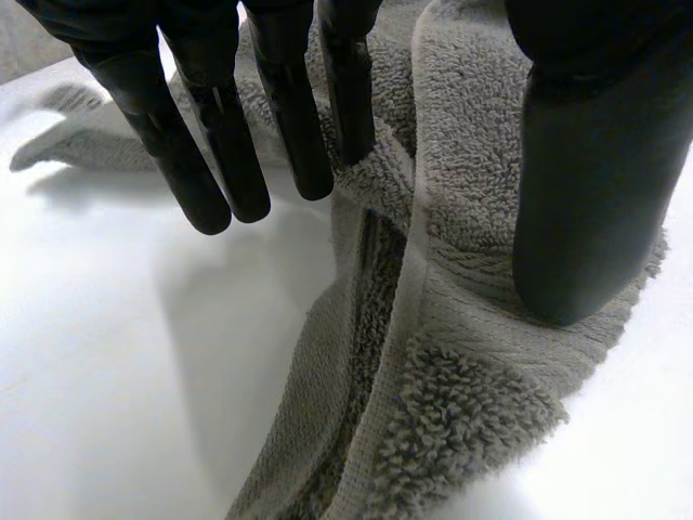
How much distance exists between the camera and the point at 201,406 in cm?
19.0

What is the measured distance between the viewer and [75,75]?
488 mm

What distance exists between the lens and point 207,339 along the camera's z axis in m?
0.211

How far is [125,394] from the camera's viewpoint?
197mm
